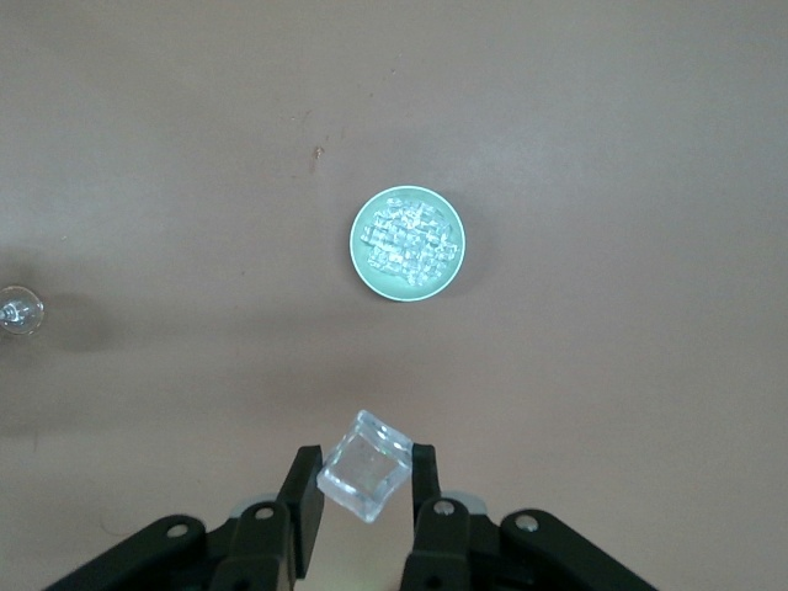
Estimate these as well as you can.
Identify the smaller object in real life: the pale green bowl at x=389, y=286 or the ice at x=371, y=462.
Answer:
the ice
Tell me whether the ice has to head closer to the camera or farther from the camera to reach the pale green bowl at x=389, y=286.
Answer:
farther
